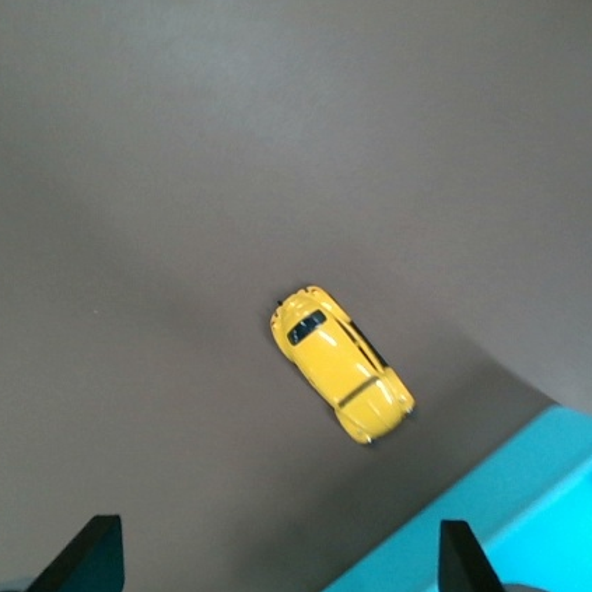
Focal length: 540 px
Question: Kindly provide the distance between the bin at 543,557 and the car at 339,363. Tell me briefly.
Answer: The car at 339,363 lies at a distance from the bin at 543,557 of about 8 inches.

Question: Give an estimate of the overall length of the car at 339,363. Tell me briefly.
Answer: In real life, the car at 339,363 is about 4 inches long.

Question: Check whether the width of the car at 339,363 is under 4 inches.
Answer: Yes.

Question: Quick one: depth of the car at 339,363? Tell me briefly.
Answer: The car at 339,363 appears at a camera distance of 13 inches.

